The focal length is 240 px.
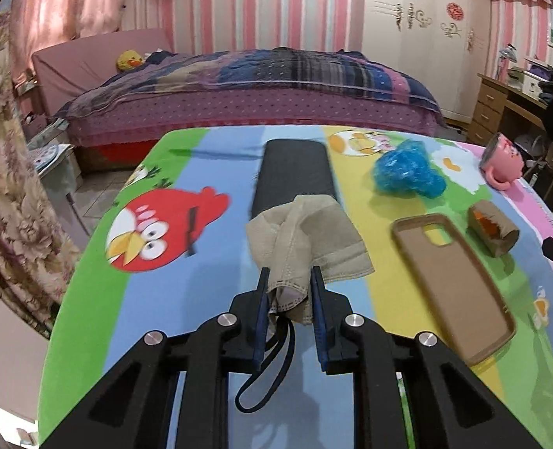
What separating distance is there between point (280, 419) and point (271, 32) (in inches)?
120.85

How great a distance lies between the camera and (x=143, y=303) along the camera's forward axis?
0.157m

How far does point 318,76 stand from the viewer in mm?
861

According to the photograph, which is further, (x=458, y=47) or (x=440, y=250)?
(x=458, y=47)

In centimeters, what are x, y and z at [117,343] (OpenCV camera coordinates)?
(-11.5, 8.6, 13.0)

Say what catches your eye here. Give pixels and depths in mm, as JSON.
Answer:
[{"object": "black wallet", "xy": [294, 174], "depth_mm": 247}, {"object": "beige face mask", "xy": [309, 241], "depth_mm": 138}, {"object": "brown phone case", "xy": [454, 284], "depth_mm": 158}, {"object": "cartoon tablecloth", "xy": [196, 303], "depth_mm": 160}]

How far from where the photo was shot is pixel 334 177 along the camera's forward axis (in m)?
0.270

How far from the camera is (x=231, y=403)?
111mm

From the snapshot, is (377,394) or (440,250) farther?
(440,250)

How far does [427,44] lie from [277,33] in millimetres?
1658

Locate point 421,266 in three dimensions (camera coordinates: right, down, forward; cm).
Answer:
(12.1, 3.6, 17.4)

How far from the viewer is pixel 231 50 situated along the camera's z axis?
90.13 inches

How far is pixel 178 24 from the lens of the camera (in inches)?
78.60

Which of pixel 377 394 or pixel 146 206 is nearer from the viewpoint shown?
pixel 377 394

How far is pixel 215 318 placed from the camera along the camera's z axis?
0.077m

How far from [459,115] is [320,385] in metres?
3.063

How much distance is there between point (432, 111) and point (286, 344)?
1143 millimetres

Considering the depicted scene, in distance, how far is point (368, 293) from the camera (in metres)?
0.164
